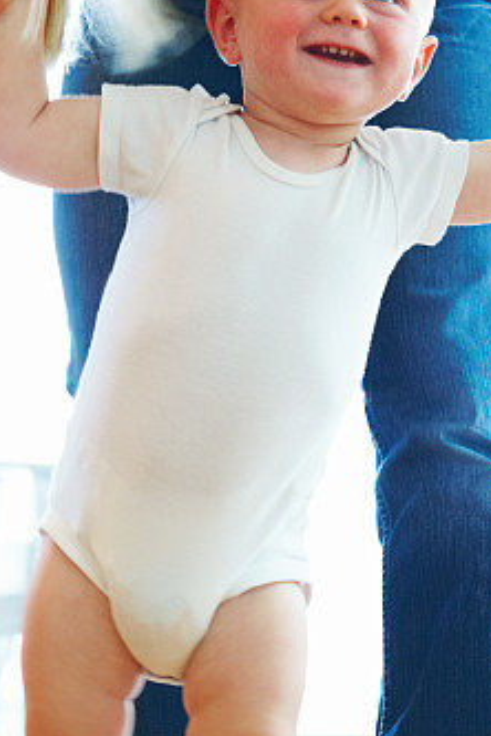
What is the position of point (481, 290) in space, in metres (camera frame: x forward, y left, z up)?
(1.28, -0.17, 0.06)

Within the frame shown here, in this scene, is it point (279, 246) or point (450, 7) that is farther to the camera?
point (450, 7)

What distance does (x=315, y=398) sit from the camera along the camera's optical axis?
1.07m

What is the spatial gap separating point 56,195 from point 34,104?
27cm

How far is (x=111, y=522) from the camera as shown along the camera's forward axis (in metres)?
1.04

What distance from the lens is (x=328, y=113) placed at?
3.54 feet

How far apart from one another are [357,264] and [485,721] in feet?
1.10

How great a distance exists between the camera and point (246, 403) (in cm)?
105

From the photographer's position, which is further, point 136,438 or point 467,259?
point 467,259

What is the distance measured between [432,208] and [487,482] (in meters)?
0.22

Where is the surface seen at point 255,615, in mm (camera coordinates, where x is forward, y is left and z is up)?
(1035, -6, -147)

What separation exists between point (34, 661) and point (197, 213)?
11.3 inches

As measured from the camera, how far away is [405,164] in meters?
1.11

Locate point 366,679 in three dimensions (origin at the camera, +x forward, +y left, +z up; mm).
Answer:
(2322, -161, -417)

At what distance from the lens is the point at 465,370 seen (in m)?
1.26

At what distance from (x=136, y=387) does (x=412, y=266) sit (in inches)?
11.4

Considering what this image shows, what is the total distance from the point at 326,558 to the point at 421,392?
1109mm

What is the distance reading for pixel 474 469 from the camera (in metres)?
1.24

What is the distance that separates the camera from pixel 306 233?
1072mm

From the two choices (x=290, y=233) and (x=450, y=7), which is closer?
(x=290, y=233)

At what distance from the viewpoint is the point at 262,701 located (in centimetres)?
101
